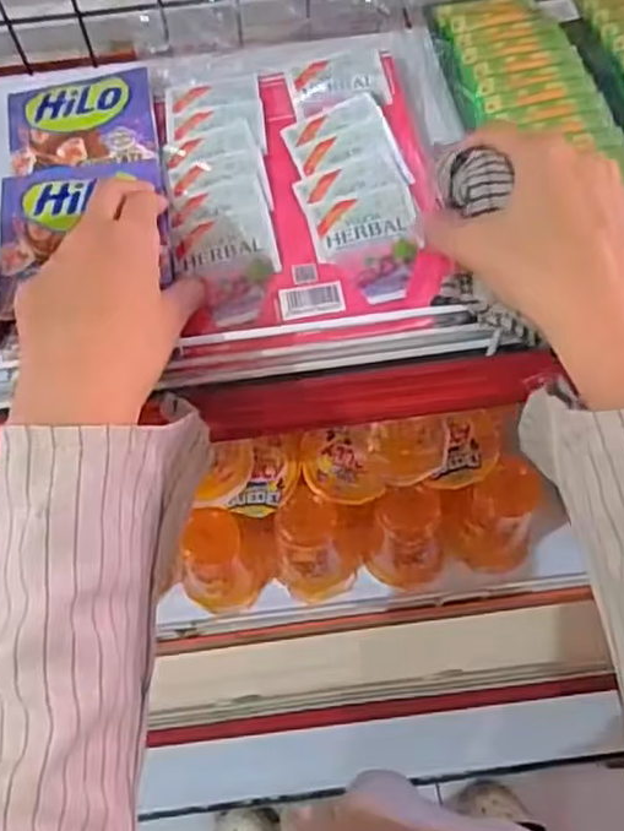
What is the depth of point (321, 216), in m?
0.43
